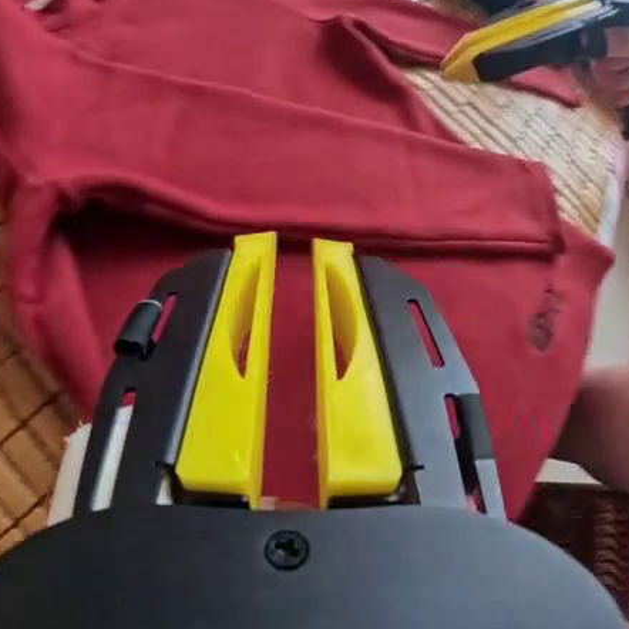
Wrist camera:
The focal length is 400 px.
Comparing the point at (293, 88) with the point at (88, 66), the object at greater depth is the point at (293, 88).
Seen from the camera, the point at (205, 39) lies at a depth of 31.9 centimetres.
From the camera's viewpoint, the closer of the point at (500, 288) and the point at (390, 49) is the point at (500, 288).
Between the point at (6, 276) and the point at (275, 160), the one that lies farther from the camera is the point at (275, 160).
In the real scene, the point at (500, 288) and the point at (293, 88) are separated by 26.2 centimetres, point to point.
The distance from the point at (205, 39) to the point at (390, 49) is 22.3 centimetres.
